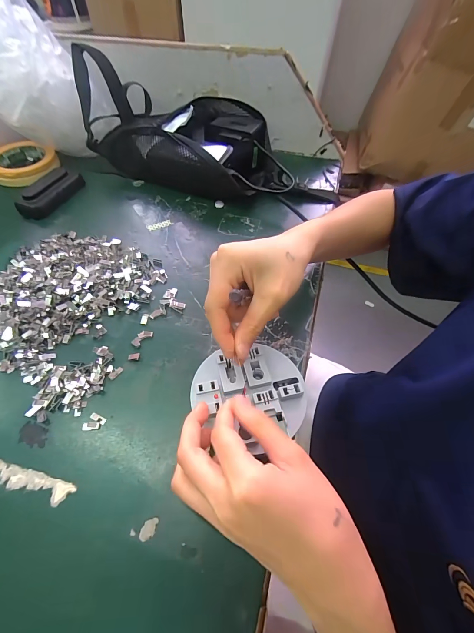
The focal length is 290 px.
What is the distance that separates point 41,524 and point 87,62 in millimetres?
578

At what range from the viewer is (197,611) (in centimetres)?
18.2

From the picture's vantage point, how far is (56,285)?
322 millimetres

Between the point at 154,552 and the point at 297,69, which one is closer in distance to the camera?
the point at 154,552

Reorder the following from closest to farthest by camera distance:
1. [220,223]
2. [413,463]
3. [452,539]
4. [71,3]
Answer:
[452,539], [413,463], [220,223], [71,3]

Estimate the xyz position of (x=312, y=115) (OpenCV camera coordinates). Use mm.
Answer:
(122, -325, 483)

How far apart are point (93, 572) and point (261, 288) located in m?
0.24

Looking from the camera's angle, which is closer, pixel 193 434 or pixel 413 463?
pixel 193 434

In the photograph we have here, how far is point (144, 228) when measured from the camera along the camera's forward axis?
41.0 centimetres

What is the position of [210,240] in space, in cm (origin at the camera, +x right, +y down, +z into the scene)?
(-3.7, -10.2, 39.2)

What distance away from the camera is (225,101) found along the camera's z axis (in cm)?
44.0

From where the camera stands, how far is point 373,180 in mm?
1274

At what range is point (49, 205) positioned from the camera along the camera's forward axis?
423 mm

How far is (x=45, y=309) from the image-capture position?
308 millimetres

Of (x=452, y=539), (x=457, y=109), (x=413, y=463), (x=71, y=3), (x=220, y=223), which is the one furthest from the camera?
(x=71, y=3)

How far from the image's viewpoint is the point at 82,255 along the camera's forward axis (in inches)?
14.03

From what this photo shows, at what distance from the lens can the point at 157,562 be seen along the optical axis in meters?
0.20

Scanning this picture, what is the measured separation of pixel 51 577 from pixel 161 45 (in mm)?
667

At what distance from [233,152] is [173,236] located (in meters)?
0.15

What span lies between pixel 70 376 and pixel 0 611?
0.539 feet

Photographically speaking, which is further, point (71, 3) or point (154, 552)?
point (71, 3)

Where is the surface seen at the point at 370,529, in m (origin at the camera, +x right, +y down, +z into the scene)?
(0.118, 0.190, 0.251)

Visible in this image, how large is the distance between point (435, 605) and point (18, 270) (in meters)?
0.51
